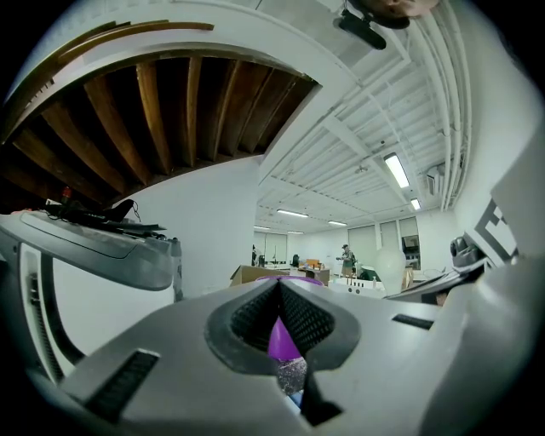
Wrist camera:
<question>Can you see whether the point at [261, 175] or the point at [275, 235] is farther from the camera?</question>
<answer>It's the point at [275, 235].</answer>
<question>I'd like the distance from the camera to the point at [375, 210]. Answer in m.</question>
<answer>About 3.95 m from the camera.</answer>
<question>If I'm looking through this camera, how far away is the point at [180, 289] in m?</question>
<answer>Depth: 0.86 m.</answer>
